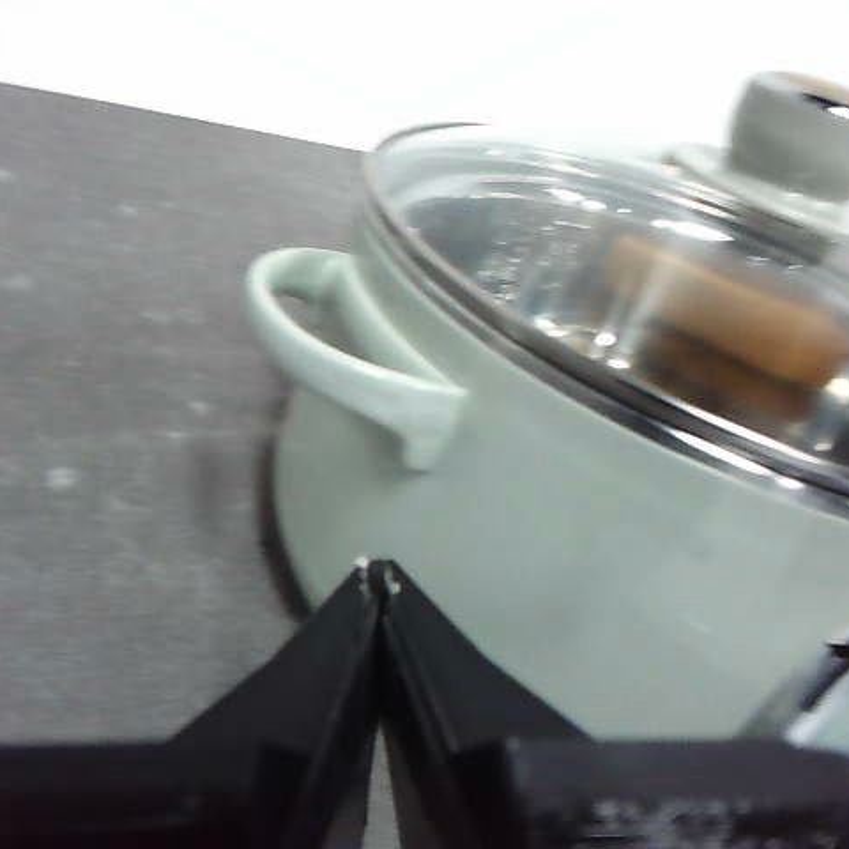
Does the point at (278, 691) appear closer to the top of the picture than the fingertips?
No
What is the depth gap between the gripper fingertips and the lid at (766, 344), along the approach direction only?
0.187 m
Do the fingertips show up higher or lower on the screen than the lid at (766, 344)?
Lower
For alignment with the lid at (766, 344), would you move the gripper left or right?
Right
